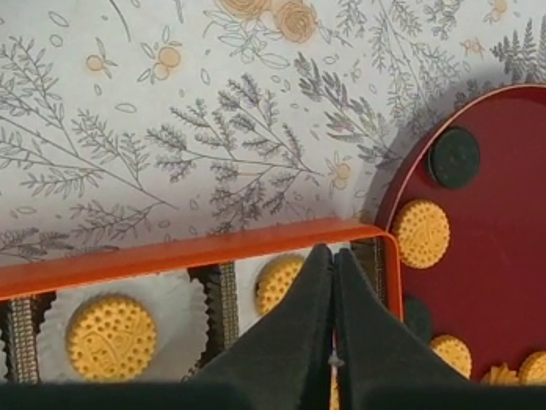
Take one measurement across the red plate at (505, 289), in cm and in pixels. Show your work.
Actual size ≈ 22.7 cm
Opposite edges: (510, 365), (514, 87)
Size in the image = √((514 − 510)² + (365 − 87)²) = 278 px
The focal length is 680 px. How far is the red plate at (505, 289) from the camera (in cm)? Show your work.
Distance = focal length × actual size / size in the image = 680 × 22.7 / 278 = 55.5 cm
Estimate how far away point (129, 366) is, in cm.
37.2
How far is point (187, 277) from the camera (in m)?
0.385
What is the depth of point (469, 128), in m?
0.513
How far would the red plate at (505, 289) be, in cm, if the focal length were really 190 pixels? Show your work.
Distance = focal length × actual size / size in the image = 190 × 22.7 / 278 = 15.5 cm
